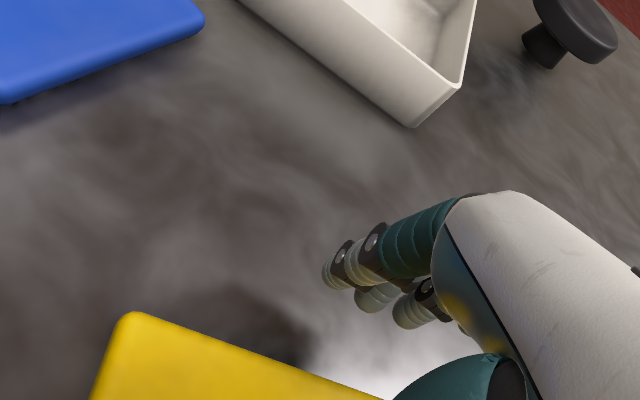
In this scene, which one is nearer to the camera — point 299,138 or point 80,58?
point 80,58

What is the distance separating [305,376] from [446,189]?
177 millimetres

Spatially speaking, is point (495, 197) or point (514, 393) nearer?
point (514, 393)

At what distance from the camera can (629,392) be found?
0.241 ft

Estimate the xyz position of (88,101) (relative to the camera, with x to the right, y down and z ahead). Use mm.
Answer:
(-98, -41, 243)

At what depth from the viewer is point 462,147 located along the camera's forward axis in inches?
15.35

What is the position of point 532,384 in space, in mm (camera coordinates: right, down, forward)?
(32, 28, 87)

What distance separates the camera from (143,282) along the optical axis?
215 mm

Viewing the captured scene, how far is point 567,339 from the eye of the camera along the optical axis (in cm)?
8.6

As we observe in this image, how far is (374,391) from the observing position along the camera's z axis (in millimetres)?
247

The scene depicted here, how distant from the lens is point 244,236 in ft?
0.824

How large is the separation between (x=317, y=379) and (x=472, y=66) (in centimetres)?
32.5

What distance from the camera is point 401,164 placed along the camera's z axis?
34.2 cm

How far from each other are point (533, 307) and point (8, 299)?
0.539 feet

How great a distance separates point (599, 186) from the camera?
0.478m

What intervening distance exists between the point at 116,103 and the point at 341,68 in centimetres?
14.1

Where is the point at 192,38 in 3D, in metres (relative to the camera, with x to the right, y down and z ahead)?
(-0.066, -0.084, 0.298)

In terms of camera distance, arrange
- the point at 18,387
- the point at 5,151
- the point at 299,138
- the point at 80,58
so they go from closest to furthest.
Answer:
the point at 18,387 → the point at 5,151 → the point at 80,58 → the point at 299,138

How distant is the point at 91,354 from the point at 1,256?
4.4 cm

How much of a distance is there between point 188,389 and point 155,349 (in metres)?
0.017

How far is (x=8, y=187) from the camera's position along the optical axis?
0.205 meters

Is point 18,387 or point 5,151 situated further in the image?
point 5,151

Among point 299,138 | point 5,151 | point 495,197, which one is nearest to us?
point 495,197
